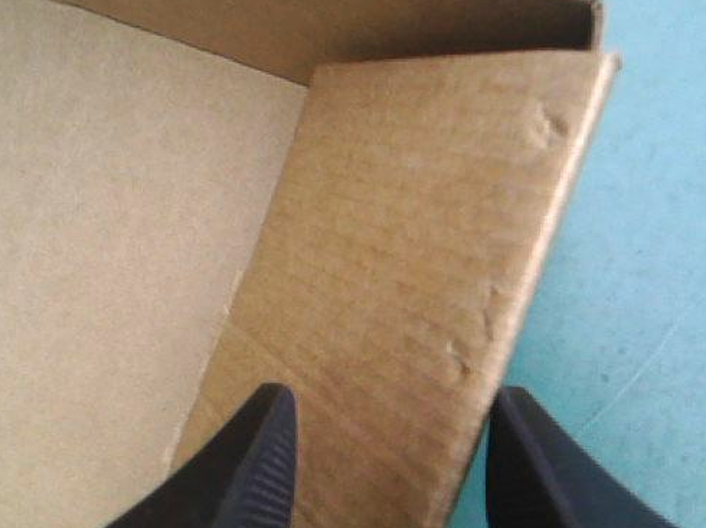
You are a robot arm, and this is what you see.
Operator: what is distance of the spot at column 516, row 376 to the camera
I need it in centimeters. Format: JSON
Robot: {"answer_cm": 22.2}
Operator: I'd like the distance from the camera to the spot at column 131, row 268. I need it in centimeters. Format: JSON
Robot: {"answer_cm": 24.0}
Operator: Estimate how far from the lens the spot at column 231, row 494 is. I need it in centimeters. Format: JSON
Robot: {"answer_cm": 8.4}
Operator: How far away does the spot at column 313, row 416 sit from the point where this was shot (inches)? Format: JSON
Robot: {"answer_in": 6.0}
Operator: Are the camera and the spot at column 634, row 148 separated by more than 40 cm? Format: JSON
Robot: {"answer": false}
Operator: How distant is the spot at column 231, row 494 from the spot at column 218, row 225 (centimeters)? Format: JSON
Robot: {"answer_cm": 15.9}
